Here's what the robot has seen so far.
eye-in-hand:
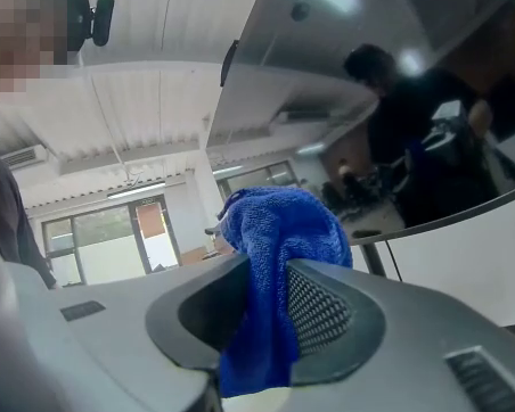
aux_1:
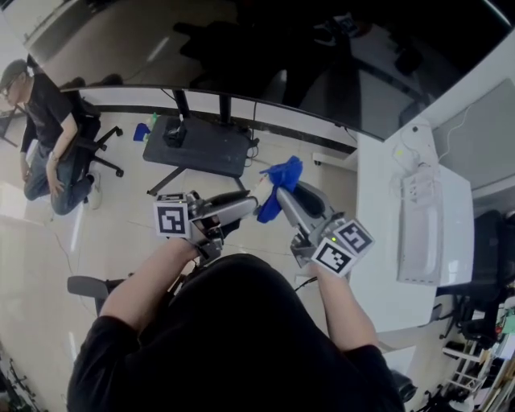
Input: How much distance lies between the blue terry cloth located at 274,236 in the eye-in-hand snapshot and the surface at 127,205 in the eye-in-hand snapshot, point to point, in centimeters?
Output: 492.4
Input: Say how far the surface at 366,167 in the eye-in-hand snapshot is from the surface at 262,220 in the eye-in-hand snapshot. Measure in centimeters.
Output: 25.5
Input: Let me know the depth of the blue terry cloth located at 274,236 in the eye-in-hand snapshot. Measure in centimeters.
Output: 10.9
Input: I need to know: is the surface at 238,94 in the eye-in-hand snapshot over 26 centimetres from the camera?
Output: Yes.
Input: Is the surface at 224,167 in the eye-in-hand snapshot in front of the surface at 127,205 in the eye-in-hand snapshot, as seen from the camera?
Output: Yes.
